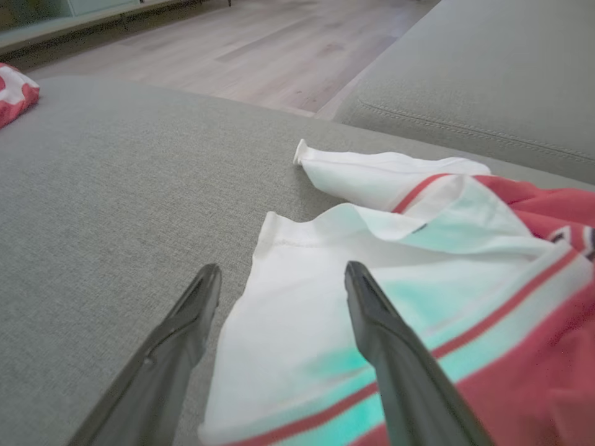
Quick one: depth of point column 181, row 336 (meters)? Roughly 0.074 m.
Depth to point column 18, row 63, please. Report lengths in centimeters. Roughly 159.1 cm.
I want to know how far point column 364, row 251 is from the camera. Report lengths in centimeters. Roughly 14.9 cm.
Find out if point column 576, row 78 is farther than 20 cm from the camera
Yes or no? Yes.
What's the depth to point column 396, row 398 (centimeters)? Roughly 6.5 cm.
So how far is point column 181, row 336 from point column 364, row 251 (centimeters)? Roughly 9.8 cm.
